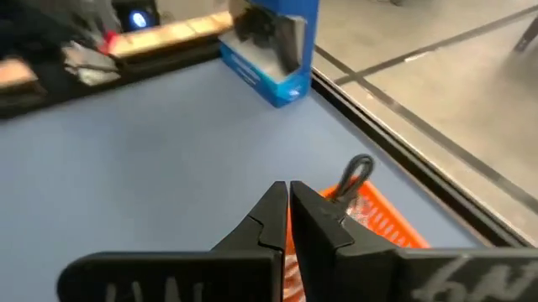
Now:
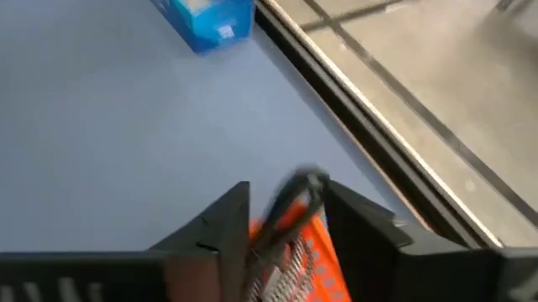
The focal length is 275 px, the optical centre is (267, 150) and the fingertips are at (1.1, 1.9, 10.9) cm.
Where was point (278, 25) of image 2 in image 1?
[326, 86]
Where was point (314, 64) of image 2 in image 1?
[356, 111]
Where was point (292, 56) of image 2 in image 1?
[338, 106]
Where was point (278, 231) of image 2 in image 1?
[346, 188]
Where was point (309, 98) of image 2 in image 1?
[354, 131]
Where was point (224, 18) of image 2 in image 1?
[294, 86]
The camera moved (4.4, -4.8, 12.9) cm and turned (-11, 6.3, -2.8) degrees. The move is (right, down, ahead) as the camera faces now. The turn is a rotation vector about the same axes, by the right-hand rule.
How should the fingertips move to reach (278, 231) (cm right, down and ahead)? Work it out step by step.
Match in image 1: (346, 188)
Lens distortion: small
With the camera's turn undone = (346, 188) rotated by (11, -6.3, 2.8) degrees = (313, 138)
Shift in y = 138 - 231 = -93 px
Pixels from centre = 138 - 150 = -12 px
Depth = (focal length · move down - pixels from centre · move ahead) / shift = (275 · (-4.8) - (-12) · 12.9) / (-93) = (-1320 - (-154.8)) / (-93) = -1165.2 / (-93) = 12.5 cm
Right of the camera = (x - centre x) · depth / focal length = (278 - 267) · 12.5 / 275 = 0.5 cm
Down from the camera = (y - centre y) · depth / focal length = (231 - 150) · 12.5 / 275 = 3.7 cm
Offset = (right, down, depth) - fingertips = (0.5, 3.7, 12.5) - (1.1, 1.9, 10.9) = (-0.6, 1.8, 1.6) cm
If I closed now, would that point be between the fingertips? no
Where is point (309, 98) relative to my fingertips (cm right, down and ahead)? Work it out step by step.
Match in image 1: (354, 131)
Lens distortion: small
With the camera's turn undone = (354, 131) rotated by (11, -6.3, 2.8) degrees = (326, 81)
Shift in x = 326 - 309 = 17 px
Pixels from centre = 326 - 267 = 59 px
Depth = (focal length · move right - pixels from centre · move ahead) / shift = (275 · 4.4 - 59 · 12.9) / 17 = (1210 - 761.1) / 17 = 448.9 / 17 = 26.4 cm
Right of the camera = (x - centre x) · depth / focal length = (309 - 267) · 26.4 / 275 = 4.0 cm
Down from the camera = (y - centre y) · depth / focal length = (98 - 150) · 26.4 / 275 = -5.0 cm
Offset = (right, down, depth) - fingertips = (4.0, -5.0, 26.4) - (1.1, 1.9, 10.9) = (2.9, -6.9, 15.5) cm
If I closed now, would that point be between the fingertips? no
